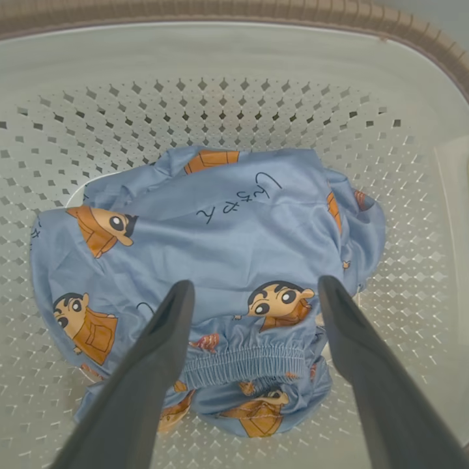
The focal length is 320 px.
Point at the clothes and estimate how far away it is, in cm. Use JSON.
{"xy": [224, 235], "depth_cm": 18.1}
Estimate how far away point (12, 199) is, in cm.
18.2
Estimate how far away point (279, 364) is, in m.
0.188
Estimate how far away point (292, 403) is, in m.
0.195
